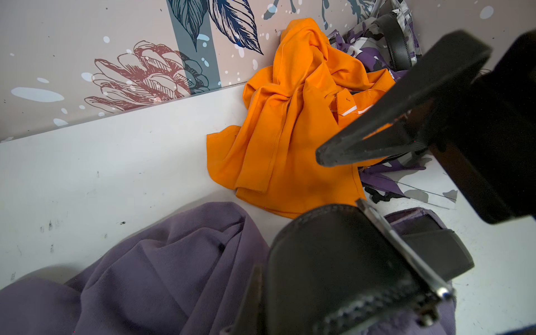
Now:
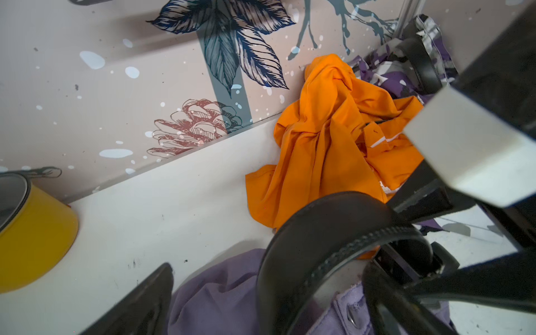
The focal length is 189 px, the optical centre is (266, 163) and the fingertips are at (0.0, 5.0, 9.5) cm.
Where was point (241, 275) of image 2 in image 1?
[186, 229]
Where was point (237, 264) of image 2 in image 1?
[183, 219]
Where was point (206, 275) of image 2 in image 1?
[144, 234]
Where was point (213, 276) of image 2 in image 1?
[152, 234]
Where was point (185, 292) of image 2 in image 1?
[114, 254]
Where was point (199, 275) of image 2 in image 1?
[135, 235]
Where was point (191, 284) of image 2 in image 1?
[123, 246]
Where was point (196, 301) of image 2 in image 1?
[125, 261]
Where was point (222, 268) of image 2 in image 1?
[164, 224]
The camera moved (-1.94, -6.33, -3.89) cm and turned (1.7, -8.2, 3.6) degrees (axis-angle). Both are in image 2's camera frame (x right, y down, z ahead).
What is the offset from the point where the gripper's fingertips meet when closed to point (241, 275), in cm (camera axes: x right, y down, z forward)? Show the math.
In image 1: (186, 229)
Lens distortion: small, but non-square pixels can throw off triangulation
Estimated depth: about 27.1 cm
Right of the camera: about -3.7 cm
Down from the camera: about 15.0 cm
From the fingertips = (right, down, depth) - fingertips = (-3.7, 15.0, 27.1) - (0.0, 5.0, 9.5) = (-3.7, 10.0, 17.6) cm
Between the fingers? no
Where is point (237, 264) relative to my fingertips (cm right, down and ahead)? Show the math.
In image 1: (183, 219)
Lens distortion: small, but non-square pixels can throw off triangulation
Estimated depth: about 28.5 cm
Right of the camera: about -4.4 cm
Down from the camera: about 14.3 cm
From the fingertips = (right, down, depth) - fingertips = (-4.4, 14.3, 28.5) - (0.0, 5.0, 9.5) = (-4.4, 9.3, 19.0) cm
Between the fingers? no
